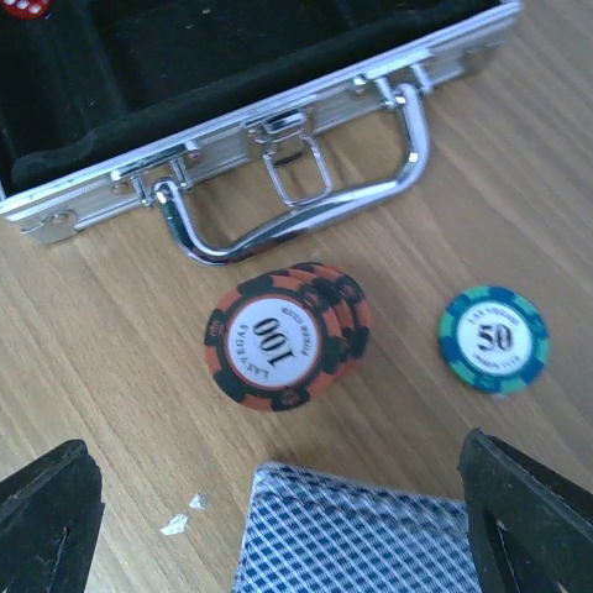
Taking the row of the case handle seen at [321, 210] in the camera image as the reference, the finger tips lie below it.
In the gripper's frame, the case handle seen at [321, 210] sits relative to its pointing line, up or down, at 0.02m up.
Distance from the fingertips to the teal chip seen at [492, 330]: 0.11m.
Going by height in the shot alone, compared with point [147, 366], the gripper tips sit lower.
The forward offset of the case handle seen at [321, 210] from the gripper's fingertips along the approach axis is 0.11m.
